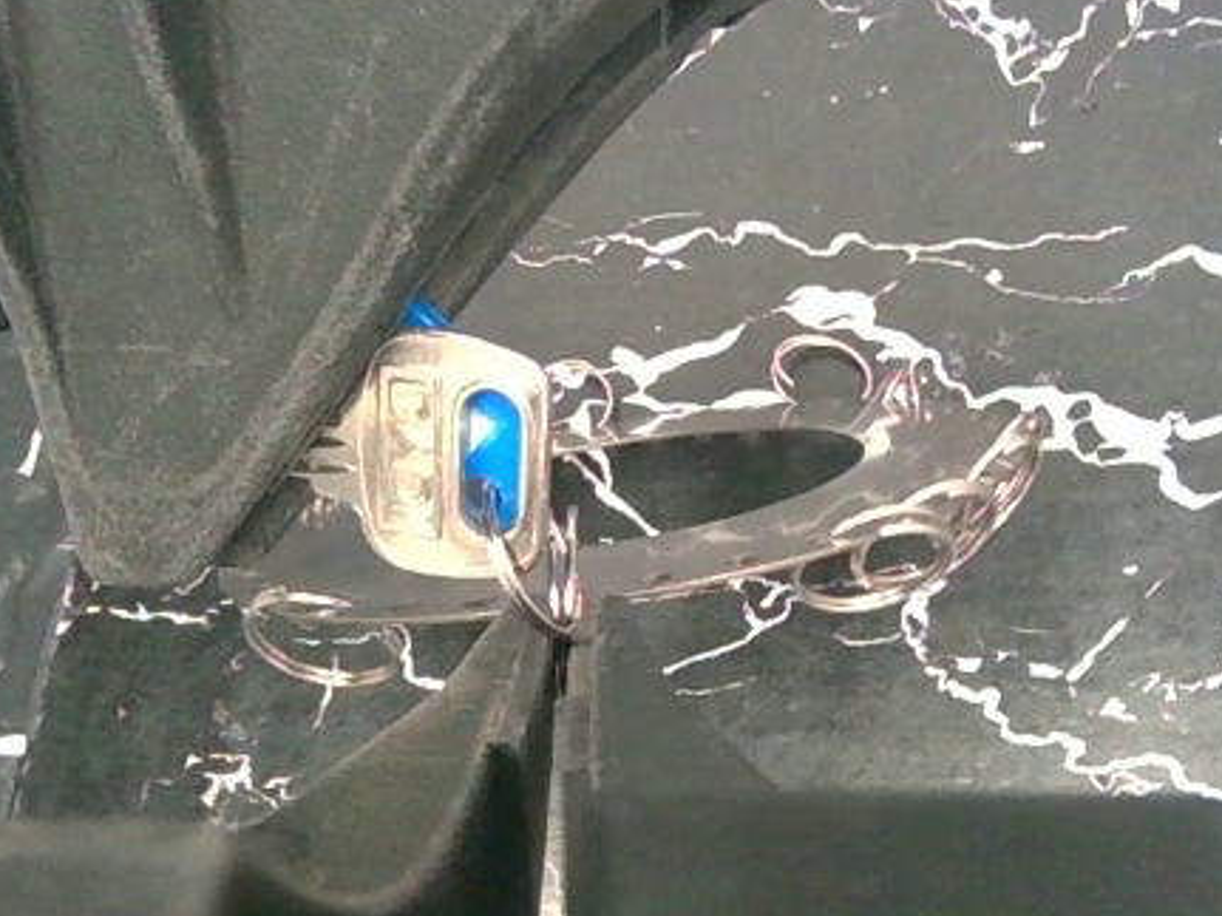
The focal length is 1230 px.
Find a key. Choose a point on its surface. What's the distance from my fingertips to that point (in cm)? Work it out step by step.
Where the fingertips would meet: pixel (560, 620), depth ≈ 14.9 cm
Key: pixel (426, 455), depth ≈ 12.0 cm
Ahead = object depth - fingertip depth = 12.0 - 14.9 = -2.9 cm
Right of the fingertips ≈ -1.2 cm
Down from the fingertips ≈ -2.0 cm
Total distance = √(ahead² + right² + down²) = √((-2.9)² + (-1.2)² + (-2.0)²) = 3.7 cm
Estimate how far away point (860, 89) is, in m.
0.311
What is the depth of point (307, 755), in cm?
27.2
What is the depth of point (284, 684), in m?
0.279
